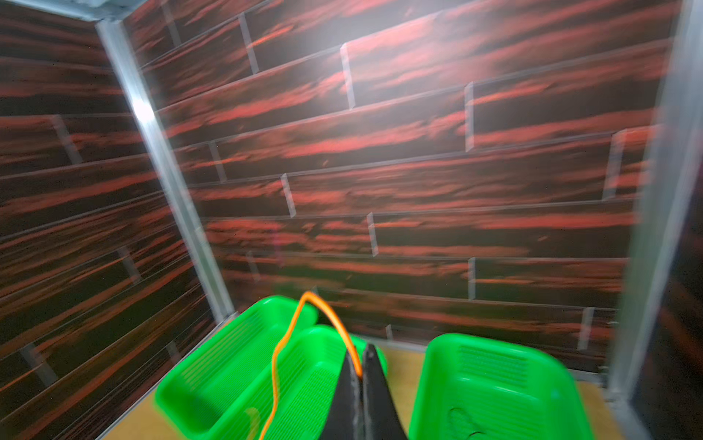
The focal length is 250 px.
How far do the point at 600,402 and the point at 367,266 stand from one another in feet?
1.782

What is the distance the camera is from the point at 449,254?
56.7 cm

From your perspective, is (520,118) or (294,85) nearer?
(520,118)

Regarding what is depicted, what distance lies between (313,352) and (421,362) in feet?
0.946

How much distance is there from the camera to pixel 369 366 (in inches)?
3.22

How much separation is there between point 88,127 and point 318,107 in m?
0.649

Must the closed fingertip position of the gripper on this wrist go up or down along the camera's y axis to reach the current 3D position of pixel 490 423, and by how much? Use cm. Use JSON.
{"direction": "down", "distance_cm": 33.3}

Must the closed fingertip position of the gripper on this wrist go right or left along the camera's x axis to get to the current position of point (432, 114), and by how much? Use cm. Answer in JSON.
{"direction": "right", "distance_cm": 14.8}

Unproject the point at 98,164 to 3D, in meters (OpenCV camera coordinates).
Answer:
(-0.718, -0.139, 0.683)

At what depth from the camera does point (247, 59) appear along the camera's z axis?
0.584 metres

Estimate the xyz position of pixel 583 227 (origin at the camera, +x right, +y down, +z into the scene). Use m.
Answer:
(0.416, 0.016, 0.449)

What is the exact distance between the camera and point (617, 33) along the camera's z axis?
35.0cm

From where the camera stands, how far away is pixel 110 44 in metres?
0.695

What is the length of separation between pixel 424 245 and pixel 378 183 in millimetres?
174

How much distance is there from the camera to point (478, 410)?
0.515 m

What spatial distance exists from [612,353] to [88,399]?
1266 millimetres

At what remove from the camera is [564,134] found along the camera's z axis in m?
0.412

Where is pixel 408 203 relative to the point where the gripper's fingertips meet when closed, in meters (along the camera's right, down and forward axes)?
(0.118, -0.082, 0.464)

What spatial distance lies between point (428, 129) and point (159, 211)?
87.9cm

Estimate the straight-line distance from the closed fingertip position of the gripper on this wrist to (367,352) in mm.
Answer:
9

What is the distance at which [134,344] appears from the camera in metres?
0.750

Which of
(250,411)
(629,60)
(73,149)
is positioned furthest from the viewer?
(73,149)

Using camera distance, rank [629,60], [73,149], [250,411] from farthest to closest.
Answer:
1. [73,149]
2. [250,411]
3. [629,60]

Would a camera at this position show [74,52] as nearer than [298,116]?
No

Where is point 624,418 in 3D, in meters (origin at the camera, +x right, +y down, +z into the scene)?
(0.512, 0.359, 0.468)

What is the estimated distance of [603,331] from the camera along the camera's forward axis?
499 millimetres
